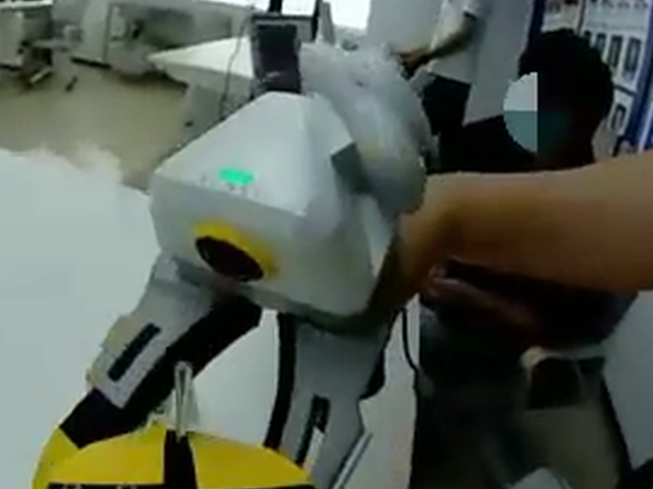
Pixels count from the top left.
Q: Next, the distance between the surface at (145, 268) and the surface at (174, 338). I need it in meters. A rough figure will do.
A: 0.54 m
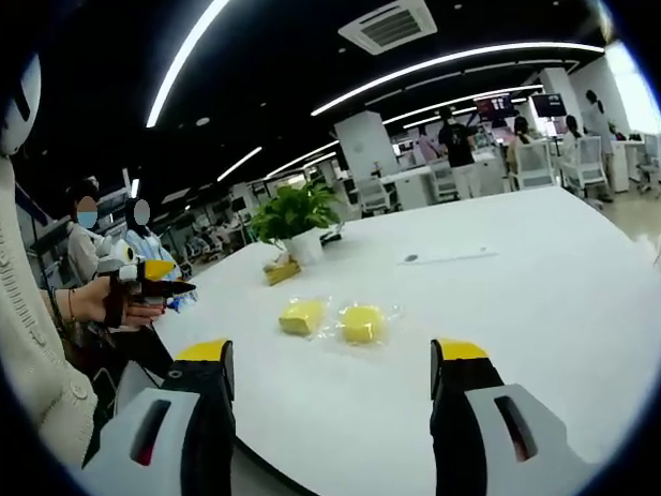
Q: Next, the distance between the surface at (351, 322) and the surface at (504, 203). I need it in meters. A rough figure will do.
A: 0.83 m
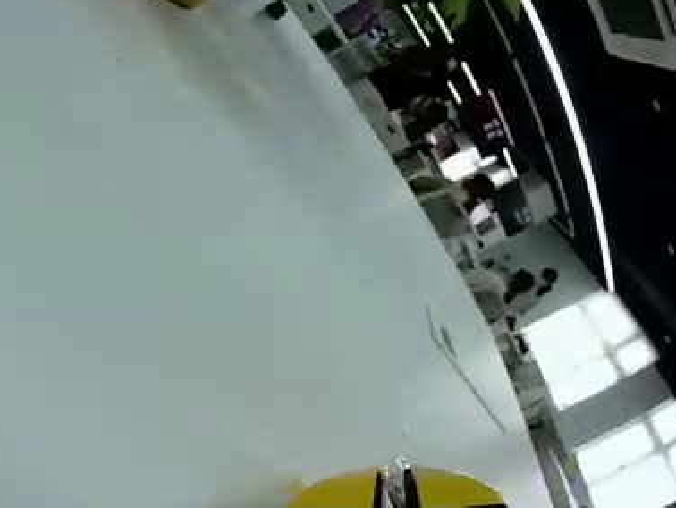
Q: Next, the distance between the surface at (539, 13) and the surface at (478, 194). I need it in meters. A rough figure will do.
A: 2.28 m
